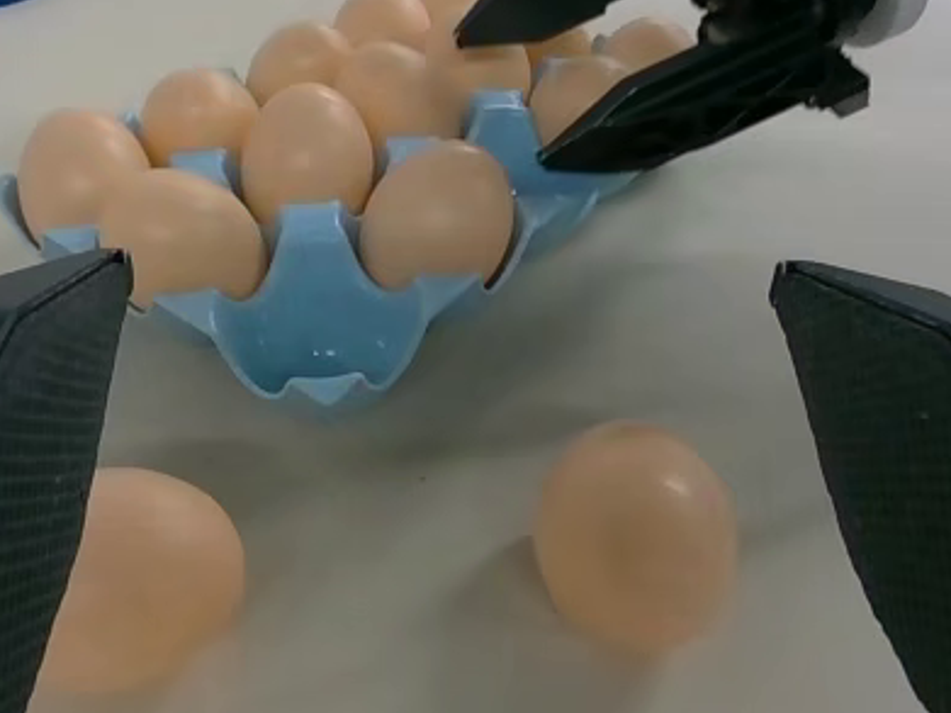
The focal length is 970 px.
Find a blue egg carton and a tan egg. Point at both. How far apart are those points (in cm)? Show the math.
Blue egg carton: pixel (324, 339), depth ≈ 23.9 cm
Tan egg: pixel (178, 607), depth ≈ 16.8 cm
Offset across the image ≈ 4.5 cm
Depth offset = 23.9 - 16.8 = 7.1 cm
Total distance = √(offset across the image² + depth offset²) = √(4.5² + 7.1²) = 8.4 cm
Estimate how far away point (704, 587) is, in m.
0.171
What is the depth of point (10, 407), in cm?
7.1
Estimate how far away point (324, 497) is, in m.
0.235
